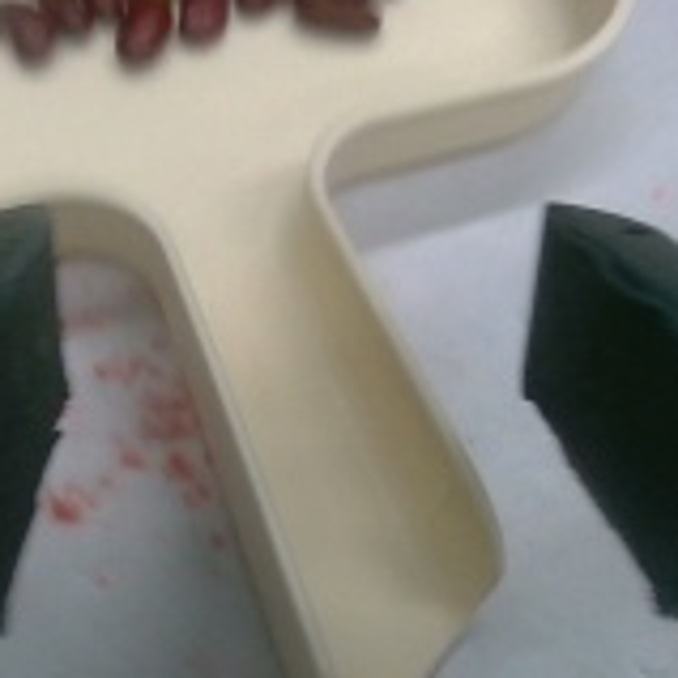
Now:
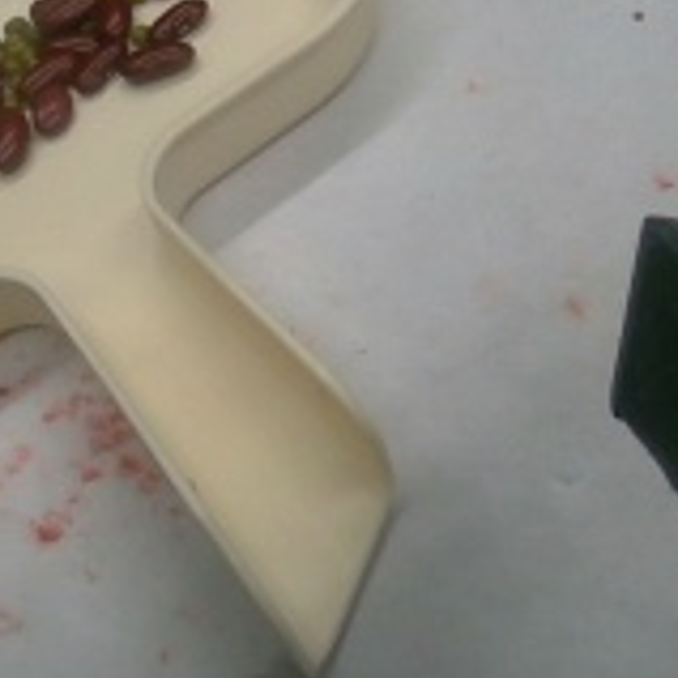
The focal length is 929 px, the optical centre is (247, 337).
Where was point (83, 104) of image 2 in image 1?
[239, 28]
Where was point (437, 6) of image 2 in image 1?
[647, 87]
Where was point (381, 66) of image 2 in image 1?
[573, 128]
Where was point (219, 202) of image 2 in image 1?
[360, 205]
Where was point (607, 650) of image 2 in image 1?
out of view
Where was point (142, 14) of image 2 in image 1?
out of view
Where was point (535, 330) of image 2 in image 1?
hidden
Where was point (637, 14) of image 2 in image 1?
out of view
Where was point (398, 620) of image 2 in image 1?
out of view
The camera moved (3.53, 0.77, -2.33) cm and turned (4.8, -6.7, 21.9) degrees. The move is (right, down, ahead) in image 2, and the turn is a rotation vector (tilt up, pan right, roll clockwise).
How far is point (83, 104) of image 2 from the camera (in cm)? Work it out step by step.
In image 1: (239, 28)
Lens distortion: small
Without the rotation = (239, 28) rotated by (-4.8, 6.7, -21.9) degrees = (247, 115)
Disparity in x = 247 − 83 = 164 px
Pixels from centre = 247 − 247 = 0 px
Depth = (focal length × move right − pixels from centre × move ahead) / disparity = (929 × 3.53 − 0 × (-2.33)) / 164 = (3279.37 − 0) / 164 = 3279.37 / 164 = 20.0 cm
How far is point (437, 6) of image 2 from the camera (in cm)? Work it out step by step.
In image 1: (647, 87)
Lens distortion: small
Without the rotation = (647, 87) rotated by (-4.8, 6.7, -21.9) degrees = (654, 2)
Disparity in x = 654 − 437 = 217 px
Pixels from centre = 654 − 247 = 407 px
Depth = (focal length × move right − pixels from centre × move ahead) / disparity = (929 × 3.53 − 407 × (-2.33)) / 217 = (3279.37 − (-948.31)) / 217 = 4227.68 / 217 = 19.5 cm
